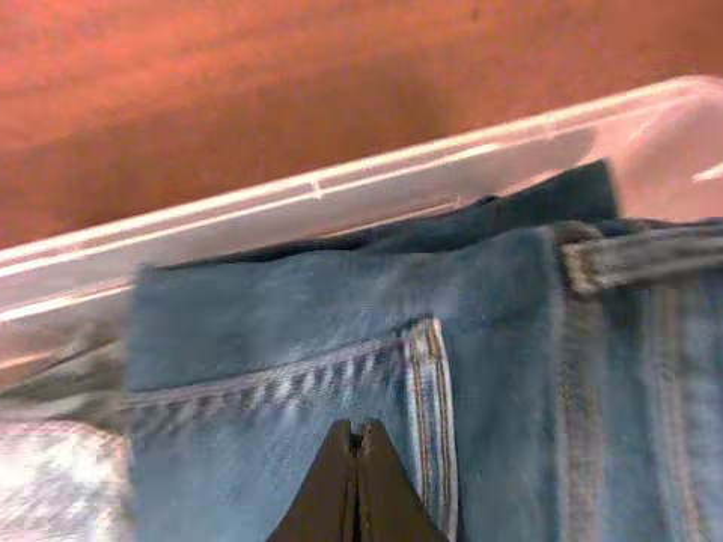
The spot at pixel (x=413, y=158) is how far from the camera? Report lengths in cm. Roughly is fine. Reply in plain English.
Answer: I'd say 18 cm.
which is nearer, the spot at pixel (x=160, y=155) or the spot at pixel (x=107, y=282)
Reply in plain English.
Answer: The spot at pixel (x=107, y=282) is in front.
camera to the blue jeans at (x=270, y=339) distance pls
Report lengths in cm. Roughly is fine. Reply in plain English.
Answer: Roughly 16 cm.
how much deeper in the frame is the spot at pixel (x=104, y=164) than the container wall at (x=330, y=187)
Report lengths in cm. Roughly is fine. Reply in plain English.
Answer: Something like 12 cm.
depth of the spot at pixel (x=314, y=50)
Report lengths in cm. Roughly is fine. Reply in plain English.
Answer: That's 32 cm.
